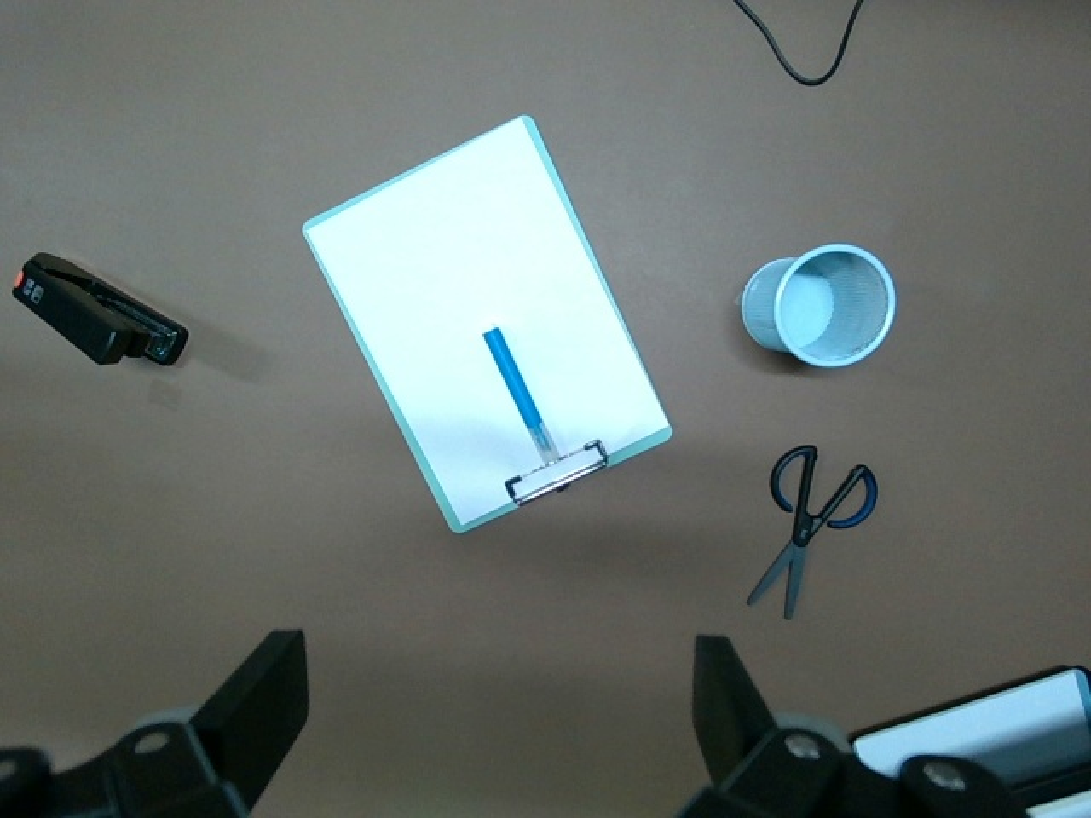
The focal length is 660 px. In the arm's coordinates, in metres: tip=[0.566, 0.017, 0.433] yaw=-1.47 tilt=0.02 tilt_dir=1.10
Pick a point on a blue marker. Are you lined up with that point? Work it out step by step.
Blue marker: pixel (495, 336)
Going straight down, the gripper lands at: (542, 428)
Error right in the picture ≈ -0.040 m
Error up in the picture ≈ 0.082 m
Picture right, in the arm's axes = (cos(yaw), sin(yaw)) = (cos(-1.47), sin(-1.47)) = (0.101, -0.995)
Picture up, in the arm's axes = (-sin(yaw), cos(yaw)) = (0.995, 0.101)
Move = error right · picture right + error up · picture up = -0.040 · (0.101, -0.995) + 0.082 · (0.995, 0.101) = (0.078, 0.048) m
Goal = tip + move = (0.566, 0.017) + (0.078, 0.048) = (0.644, 0.065) m
Distance to move = √(0.078² + 0.048²) = 0.092 m
Lined up (within 0.02 m)? 0.092 ≥ 0.02, so no
